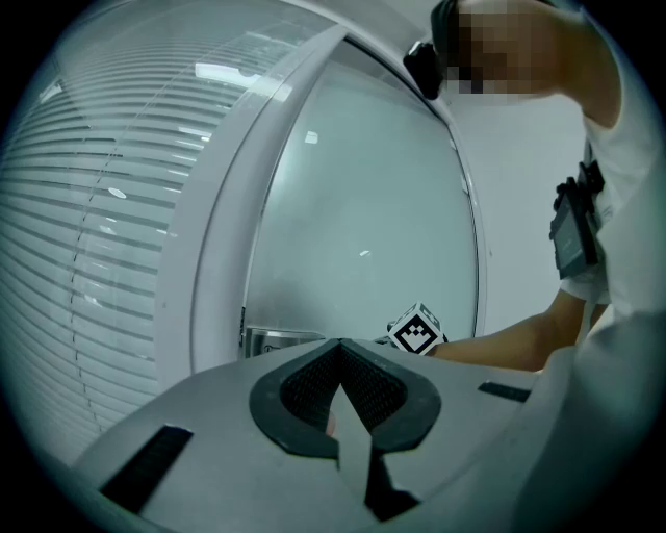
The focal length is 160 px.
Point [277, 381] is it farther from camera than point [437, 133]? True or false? False
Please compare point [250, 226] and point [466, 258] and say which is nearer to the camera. point [250, 226]
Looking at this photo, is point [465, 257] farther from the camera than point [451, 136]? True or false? False
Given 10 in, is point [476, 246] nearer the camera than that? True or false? False
